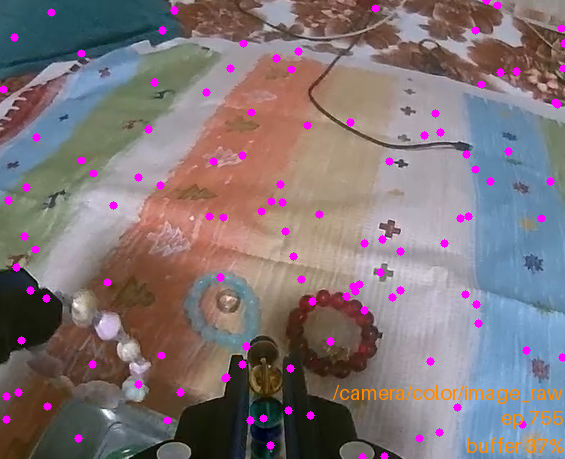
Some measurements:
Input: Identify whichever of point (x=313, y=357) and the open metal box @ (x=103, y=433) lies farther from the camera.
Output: point (x=313, y=357)
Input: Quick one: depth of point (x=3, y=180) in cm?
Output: 44.8 cm
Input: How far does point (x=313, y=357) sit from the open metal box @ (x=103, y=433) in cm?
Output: 15.3 cm
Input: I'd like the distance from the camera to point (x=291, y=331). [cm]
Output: 31.5 cm
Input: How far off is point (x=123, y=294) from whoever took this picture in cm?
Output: 33.0 cm
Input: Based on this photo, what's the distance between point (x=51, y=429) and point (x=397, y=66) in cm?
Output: 66.1 cm
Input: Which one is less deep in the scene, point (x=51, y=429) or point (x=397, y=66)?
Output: point (x=51, y=429)
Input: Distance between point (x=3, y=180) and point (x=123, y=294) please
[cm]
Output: 26.5 cm
